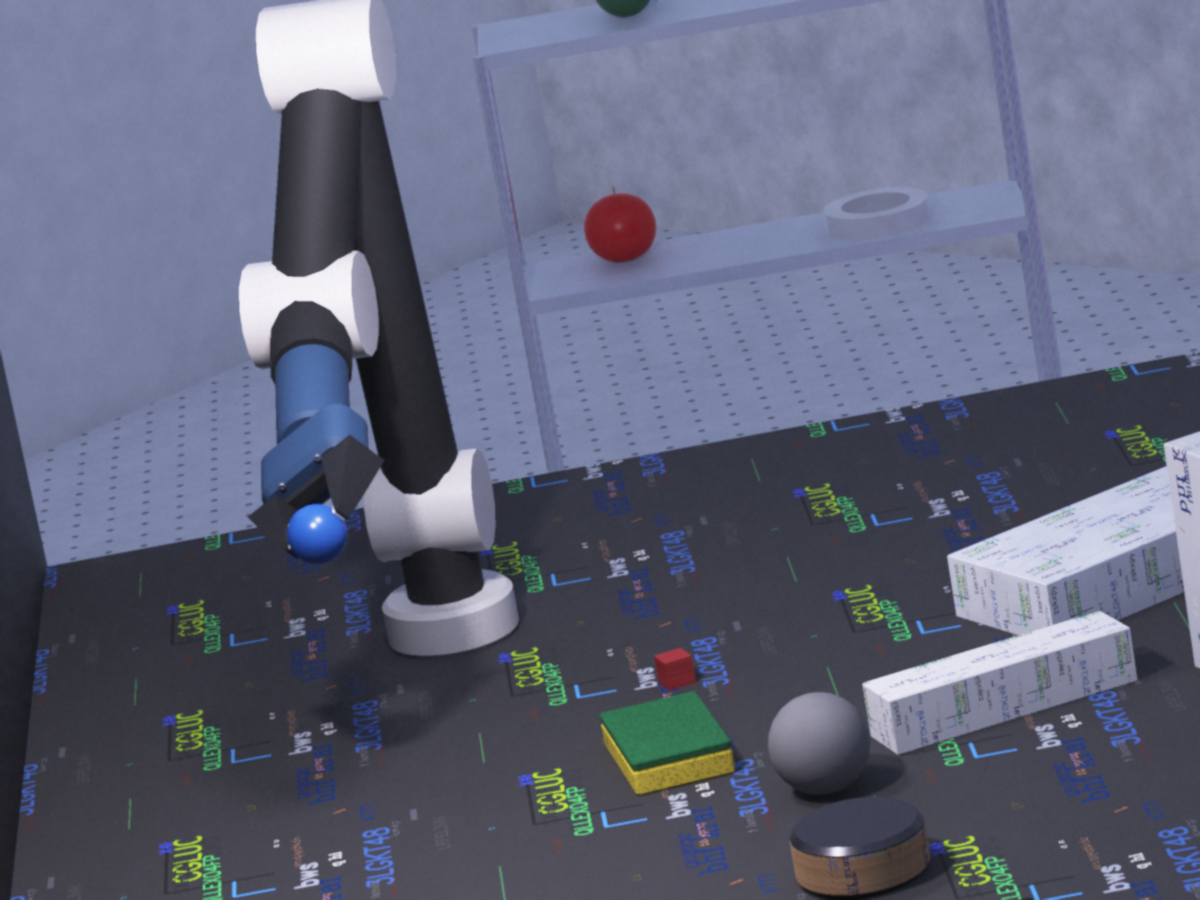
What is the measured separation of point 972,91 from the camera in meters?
6.942

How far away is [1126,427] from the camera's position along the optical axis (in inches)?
146.43

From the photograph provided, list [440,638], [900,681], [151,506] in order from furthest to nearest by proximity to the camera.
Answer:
[151,506], [440,638], [900,681]

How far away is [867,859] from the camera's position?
9.615 ft

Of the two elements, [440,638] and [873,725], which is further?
[440,638]

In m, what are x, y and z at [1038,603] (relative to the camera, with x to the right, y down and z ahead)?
(0.303, 0.106, 3.295)

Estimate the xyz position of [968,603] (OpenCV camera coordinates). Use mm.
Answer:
(260, 108, 3366)

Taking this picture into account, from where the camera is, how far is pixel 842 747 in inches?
121.17

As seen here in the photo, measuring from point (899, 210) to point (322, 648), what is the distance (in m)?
1.721

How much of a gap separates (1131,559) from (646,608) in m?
0.389

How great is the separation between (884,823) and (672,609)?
567 millimetres

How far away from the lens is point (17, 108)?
681.1cm

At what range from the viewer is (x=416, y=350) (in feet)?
11.215

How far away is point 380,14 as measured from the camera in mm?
3341

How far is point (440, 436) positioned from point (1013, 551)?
426 millimetres

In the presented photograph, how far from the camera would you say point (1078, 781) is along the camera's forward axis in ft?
10.042

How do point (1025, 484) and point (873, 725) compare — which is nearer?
point (873, 725)
